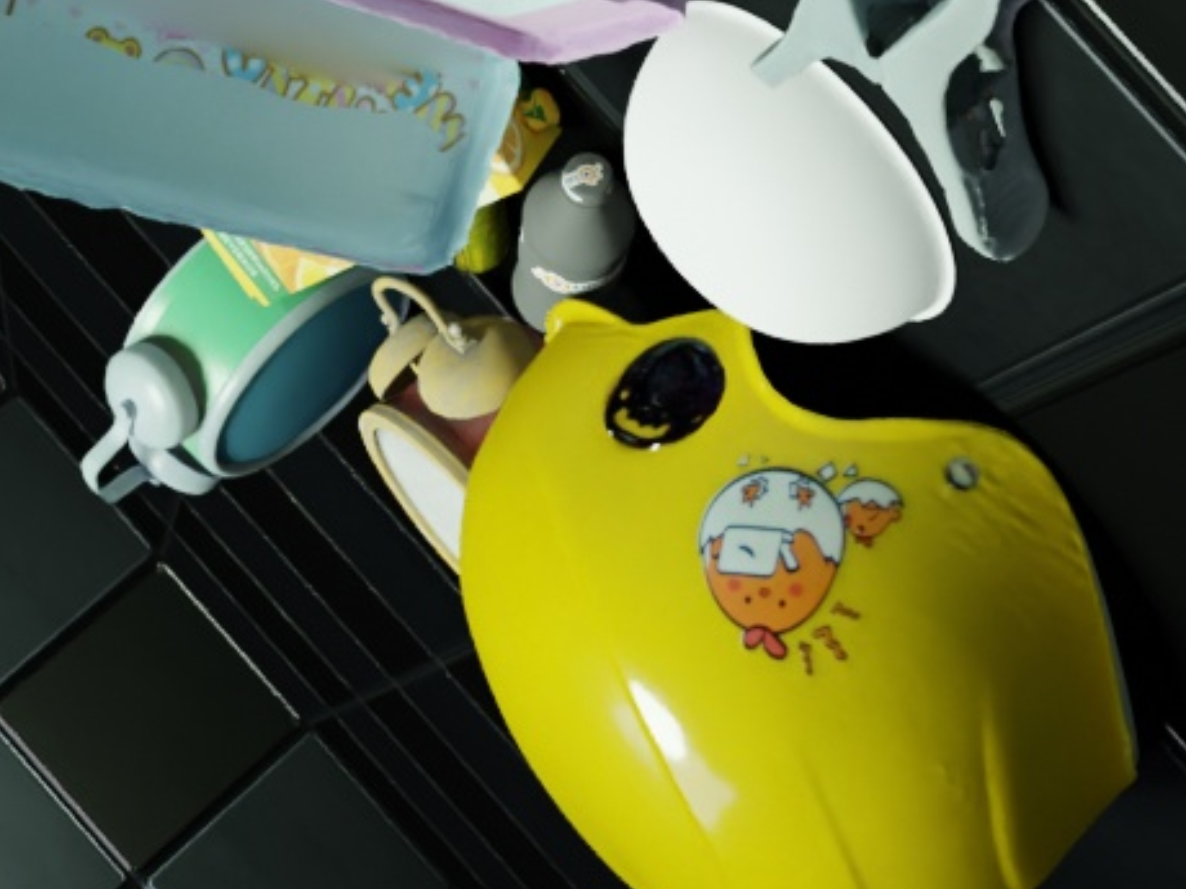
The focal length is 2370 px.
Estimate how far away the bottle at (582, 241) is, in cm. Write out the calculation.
Edge pixels: (542, 175), (542, 331)
Physical span ≈ 5.1 cm
Span in the image = 331 - 175 = 156 px
Distance from the camera = focal length * physical span / span in the image = 2370 * 5.1 / 156 = 77.5 cm
